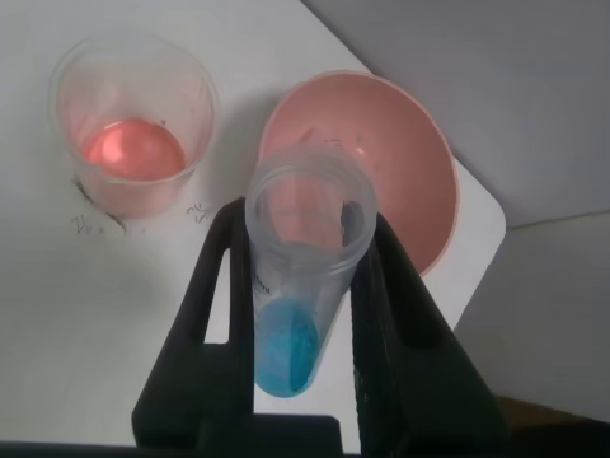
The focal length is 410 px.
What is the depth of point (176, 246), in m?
0.298
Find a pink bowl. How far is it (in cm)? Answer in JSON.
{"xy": [347, 110], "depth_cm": 31.1}
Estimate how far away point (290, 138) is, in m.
0.304
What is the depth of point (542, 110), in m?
0.306
